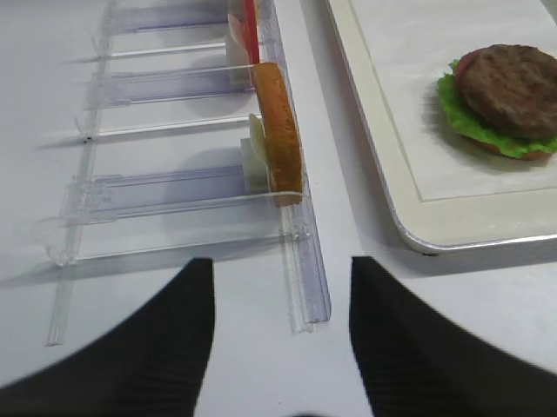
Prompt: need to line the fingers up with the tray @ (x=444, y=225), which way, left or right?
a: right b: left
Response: a: right

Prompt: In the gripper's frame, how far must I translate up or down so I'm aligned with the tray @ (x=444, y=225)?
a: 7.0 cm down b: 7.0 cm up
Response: a: 7.0 cm down

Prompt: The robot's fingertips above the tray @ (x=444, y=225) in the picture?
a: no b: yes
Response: a: no

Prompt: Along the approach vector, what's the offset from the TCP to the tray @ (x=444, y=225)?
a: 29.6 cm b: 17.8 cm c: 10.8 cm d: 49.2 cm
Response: b: 17.8 cm

